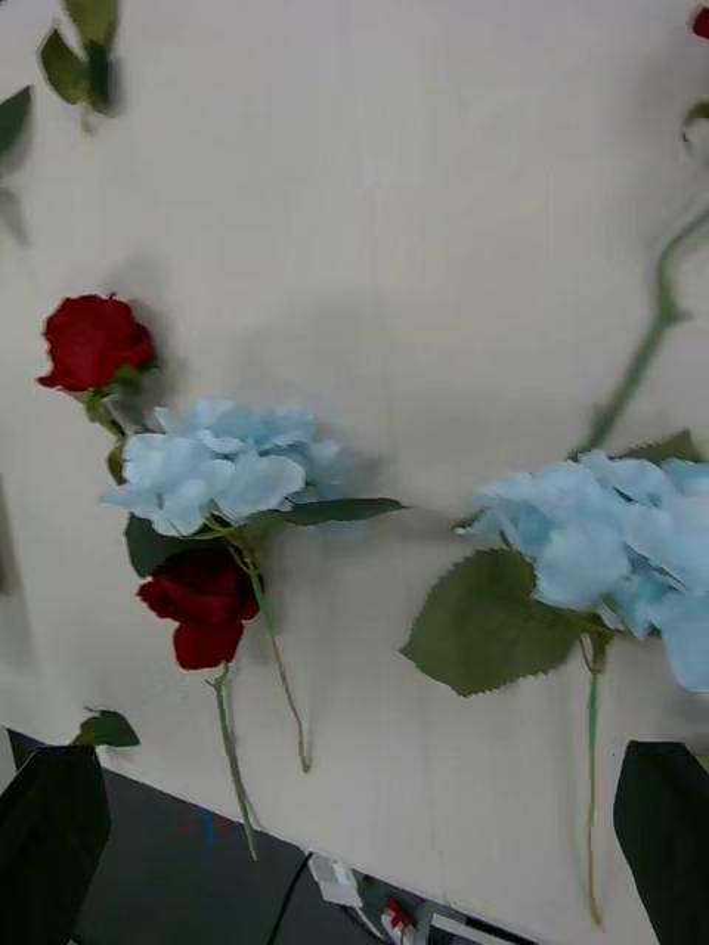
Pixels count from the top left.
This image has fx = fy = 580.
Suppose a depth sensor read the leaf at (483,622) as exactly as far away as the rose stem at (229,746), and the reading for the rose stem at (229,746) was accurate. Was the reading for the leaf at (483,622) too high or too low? Too high
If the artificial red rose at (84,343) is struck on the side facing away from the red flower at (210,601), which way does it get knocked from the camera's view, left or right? Right
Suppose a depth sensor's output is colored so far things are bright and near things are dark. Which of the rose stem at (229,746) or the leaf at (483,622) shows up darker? The leaf
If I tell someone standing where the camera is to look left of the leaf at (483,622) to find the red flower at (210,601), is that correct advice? Yes
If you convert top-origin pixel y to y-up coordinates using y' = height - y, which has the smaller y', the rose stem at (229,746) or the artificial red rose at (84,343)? The rose stem
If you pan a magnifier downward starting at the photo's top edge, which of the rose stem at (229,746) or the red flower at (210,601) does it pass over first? The red flower
